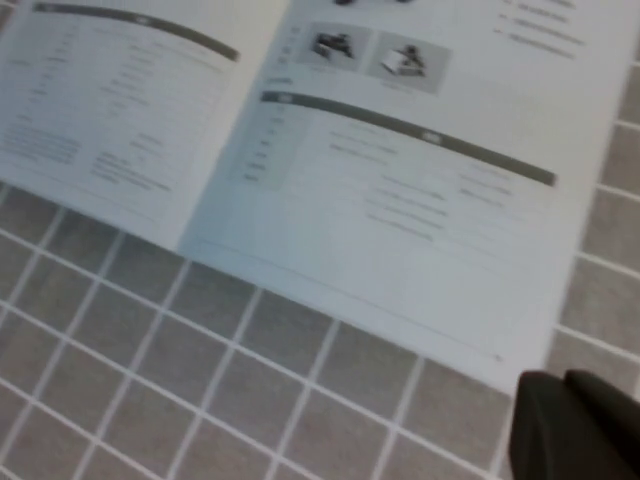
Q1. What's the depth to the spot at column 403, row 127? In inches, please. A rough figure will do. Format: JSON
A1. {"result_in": 14}

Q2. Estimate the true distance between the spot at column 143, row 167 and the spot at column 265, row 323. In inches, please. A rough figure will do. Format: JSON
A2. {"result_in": 5}

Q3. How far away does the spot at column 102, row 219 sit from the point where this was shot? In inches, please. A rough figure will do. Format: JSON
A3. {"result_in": 15}

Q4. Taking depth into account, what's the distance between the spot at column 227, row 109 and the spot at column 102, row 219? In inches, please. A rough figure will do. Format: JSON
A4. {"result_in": 4}

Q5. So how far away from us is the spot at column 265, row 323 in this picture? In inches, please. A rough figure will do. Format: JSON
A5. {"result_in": 13}

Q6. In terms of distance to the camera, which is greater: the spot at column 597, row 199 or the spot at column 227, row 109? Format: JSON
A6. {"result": "spot at column 227, row 109"}

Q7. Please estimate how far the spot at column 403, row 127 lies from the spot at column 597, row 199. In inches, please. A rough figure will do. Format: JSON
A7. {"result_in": 4}

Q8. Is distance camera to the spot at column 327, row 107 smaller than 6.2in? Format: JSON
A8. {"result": false}

